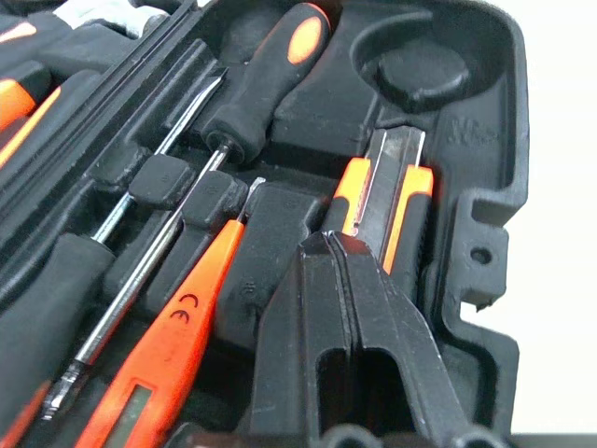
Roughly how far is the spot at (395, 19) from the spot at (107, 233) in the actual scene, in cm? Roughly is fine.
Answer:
14
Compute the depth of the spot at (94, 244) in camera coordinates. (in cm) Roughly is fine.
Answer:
11
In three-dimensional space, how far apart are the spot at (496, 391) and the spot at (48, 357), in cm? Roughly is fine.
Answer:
11
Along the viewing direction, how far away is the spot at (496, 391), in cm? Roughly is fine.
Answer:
8
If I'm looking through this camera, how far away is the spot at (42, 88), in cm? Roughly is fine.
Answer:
16
